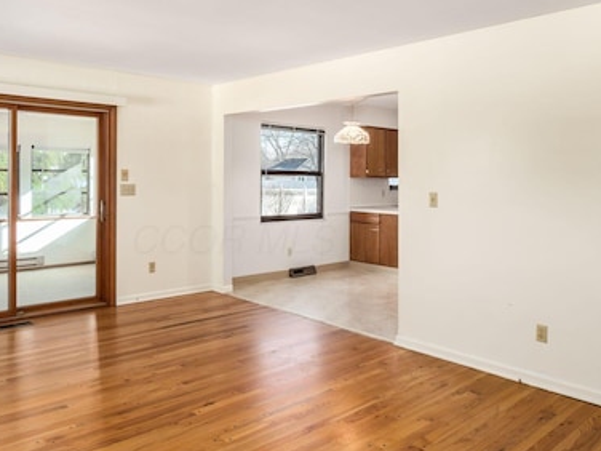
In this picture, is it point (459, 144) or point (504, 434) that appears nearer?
point (504, 434)

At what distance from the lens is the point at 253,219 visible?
6.92 metres

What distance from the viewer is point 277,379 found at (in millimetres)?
3554

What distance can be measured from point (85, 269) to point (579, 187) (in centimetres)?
452

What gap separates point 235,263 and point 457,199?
3.40m

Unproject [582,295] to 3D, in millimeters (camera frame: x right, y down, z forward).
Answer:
(1720, 435, 3521)

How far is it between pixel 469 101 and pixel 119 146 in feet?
11.0

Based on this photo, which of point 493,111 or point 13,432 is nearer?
point 13,432

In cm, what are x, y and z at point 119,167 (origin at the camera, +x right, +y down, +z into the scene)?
(-190, -61, 537)

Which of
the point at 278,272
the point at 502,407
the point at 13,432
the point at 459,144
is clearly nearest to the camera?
the point at 13,432

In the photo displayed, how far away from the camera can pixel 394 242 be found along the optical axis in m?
7.86

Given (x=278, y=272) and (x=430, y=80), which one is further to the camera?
(x=278, y=272)

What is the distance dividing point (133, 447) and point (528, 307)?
269 cm

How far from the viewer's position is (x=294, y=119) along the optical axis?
7356 mm

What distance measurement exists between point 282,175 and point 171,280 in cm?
230

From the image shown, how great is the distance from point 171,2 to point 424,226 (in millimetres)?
2459

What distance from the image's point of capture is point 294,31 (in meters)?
3.89

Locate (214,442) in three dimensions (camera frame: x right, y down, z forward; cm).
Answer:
(-44, 111, 264)

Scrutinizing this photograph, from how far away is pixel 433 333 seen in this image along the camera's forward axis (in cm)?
425

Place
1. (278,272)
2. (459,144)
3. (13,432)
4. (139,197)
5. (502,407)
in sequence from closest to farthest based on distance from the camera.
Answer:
(13,432) → (502,407) → (459,144) → (139,197) → (278,272)

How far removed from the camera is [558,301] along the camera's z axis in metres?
3.62

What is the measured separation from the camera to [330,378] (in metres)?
3.63

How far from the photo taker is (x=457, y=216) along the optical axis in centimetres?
408
